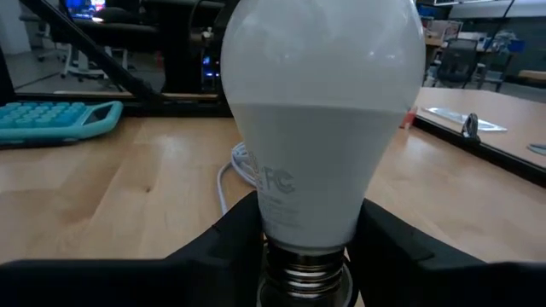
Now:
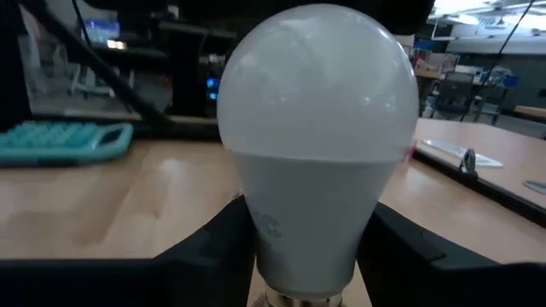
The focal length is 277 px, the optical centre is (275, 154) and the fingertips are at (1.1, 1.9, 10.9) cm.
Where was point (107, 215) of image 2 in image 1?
[96, 191]
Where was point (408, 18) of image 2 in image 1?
out of view
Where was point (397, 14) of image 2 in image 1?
out of view
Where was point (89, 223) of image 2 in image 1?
[77, 199]
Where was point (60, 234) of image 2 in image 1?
[46, 211]
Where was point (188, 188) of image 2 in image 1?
[181, 163]
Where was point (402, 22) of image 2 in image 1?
out of view
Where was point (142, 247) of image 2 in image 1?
[132, 221]
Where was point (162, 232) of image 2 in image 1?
[153, 205]
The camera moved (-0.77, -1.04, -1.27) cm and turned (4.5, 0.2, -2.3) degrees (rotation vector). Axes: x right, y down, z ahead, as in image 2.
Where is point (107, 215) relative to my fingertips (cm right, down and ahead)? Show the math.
Match in image 1: (96, 191)
Lens distortion: small
Corrected for the turn = (96, 191) rotated by (-4.5, -0.2, 2.3) degrees = (91, 206)
Disparity in x = 91 - 107 = -16 px
Pixels from centre = 91 - 275 = -184 px
Depth = (focal length × move right - pixels from centre × move ahead) / disparity = (277 × (-0.77) - (-184) × (-1.27)) / (-16) = (-213.29 - 233.68) / (-16) = -446.97 / (-16) = 27.9 cm
Right of the camera = (x - centre x) × depth / focal length = (107 - 275) × 27.9 / 277 = -16.9 cm
Down from the camera = (y - centre y) × depth / focal length = (215 - 154) × 27.9 / 277 = 6.1 cm
Offset = (right, down, depth) - fingertips = (-16.9, 6.1, 27.9) - (1.1, 1.9, 10.9) = (-18.0, 4.2, 17.0) cm
Between the fingers? no
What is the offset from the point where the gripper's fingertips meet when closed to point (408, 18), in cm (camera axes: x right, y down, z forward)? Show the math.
Match in image 1: out of view, so can't triangulate
Depth ≈ 15.9 cm
Right of the camera = (x - centre x) × depth / focal length = (408 - 275) × 15.9 / 277 = 7.6 cm
Down from the camera = (y - centre y) × depth / focal length = (18 - 154) × 15.9 / 277 = -7.8 cm
Offset = (right, down, depth) - fingertips = (7.6, -7.8, 15.9) - (1.1, 1.9, 10.9) = (6.5, -9.7, 5.0) cm
Between the fingers? no
